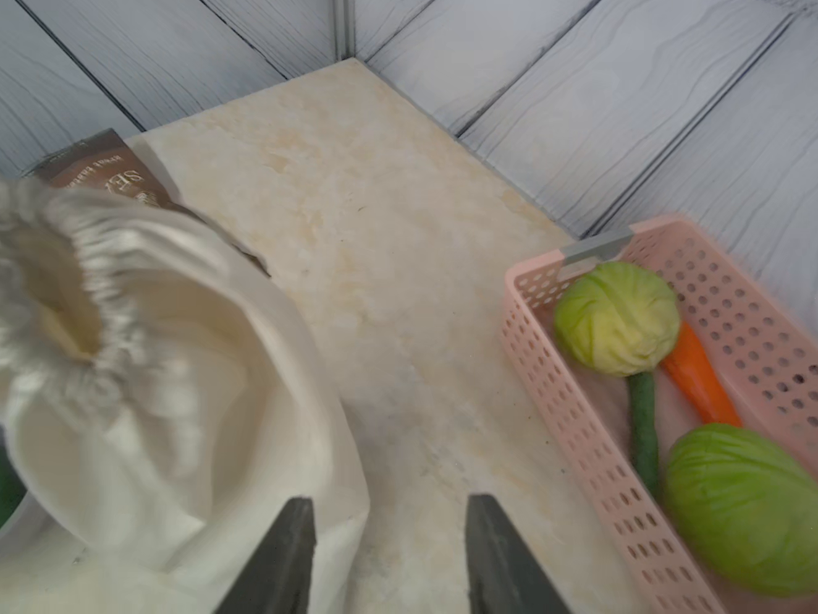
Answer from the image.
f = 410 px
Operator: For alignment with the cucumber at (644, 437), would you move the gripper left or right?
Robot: right
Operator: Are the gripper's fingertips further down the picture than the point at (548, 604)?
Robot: no
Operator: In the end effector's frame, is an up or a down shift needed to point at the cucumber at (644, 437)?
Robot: down
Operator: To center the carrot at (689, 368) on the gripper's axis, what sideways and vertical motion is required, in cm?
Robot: right 26 centimetres / down 14 centimetres
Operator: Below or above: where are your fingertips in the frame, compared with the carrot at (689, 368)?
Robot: below
